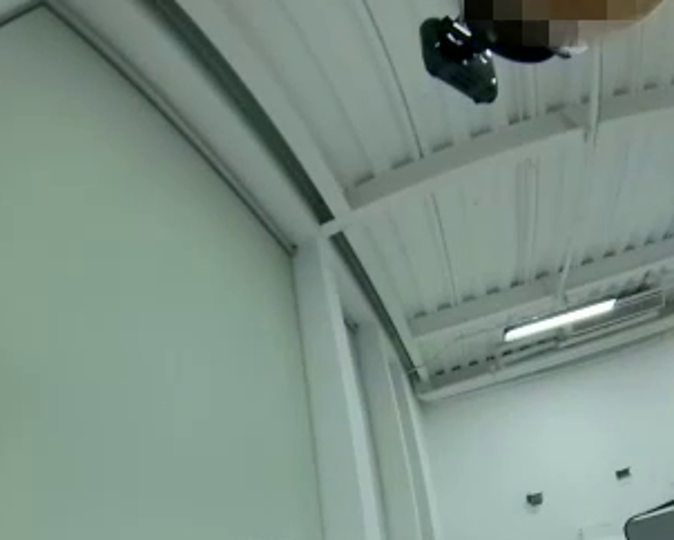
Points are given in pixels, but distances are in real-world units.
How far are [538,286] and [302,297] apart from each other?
2.67 meters

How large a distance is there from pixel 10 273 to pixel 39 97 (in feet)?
1.74

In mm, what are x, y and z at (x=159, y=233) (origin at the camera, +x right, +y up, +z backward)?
(-486, 125, -885)

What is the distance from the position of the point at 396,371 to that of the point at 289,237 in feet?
7.32

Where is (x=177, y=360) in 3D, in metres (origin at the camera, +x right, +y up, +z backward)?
(-0.378, -0.203, -0.720)

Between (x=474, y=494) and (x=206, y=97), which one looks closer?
(x=206, y=97)

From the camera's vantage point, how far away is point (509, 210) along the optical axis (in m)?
2.59

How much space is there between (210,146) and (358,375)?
1.88 metres

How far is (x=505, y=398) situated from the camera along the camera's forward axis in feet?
14.53

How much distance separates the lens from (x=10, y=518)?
0.731 feet

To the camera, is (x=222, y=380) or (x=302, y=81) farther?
(x=302, y=81)

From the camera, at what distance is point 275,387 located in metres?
1.16

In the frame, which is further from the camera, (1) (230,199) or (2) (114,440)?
(1) (230,199)

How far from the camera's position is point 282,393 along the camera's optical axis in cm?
118.6

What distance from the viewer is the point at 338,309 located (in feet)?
6.08

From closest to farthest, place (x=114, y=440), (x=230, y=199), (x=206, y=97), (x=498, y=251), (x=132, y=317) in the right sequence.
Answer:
(x=114, y=440) < (x=132, y=317) < (x=206, y=97) < (x=230, y=199) < (x=498, y=251)

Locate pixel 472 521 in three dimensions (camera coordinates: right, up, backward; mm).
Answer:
(1970, -3109, -3593)

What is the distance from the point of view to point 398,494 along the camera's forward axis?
6.372 feet

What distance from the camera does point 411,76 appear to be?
1750mm

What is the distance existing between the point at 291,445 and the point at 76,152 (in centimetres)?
112.7

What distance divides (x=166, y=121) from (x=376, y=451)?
7.544 feet

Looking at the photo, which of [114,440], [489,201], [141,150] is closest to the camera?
[114,440]

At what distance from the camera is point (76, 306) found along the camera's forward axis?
20.34 inches
